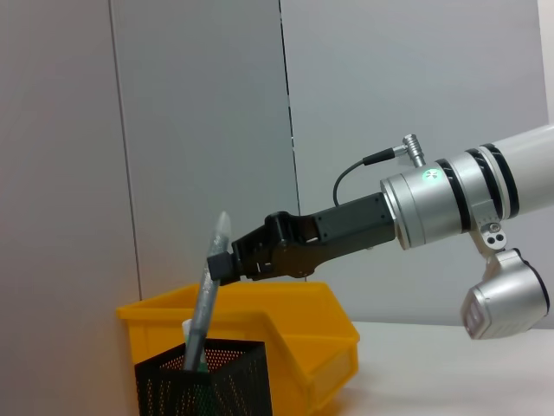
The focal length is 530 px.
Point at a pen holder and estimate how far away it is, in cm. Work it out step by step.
Position in the image: (234, 389)
Edge pixels: (136, 377), (267, 377)
Span in the image = 267 − 136 = 131 px
Real span ≈ 9.8 cm
Depth = focal length × real span ÷ span in the image = 530 × 9.8 ÷ 131 = 39.6 cm
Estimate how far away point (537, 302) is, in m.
0.363
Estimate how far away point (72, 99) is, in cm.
53.2
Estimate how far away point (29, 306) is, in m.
0.480
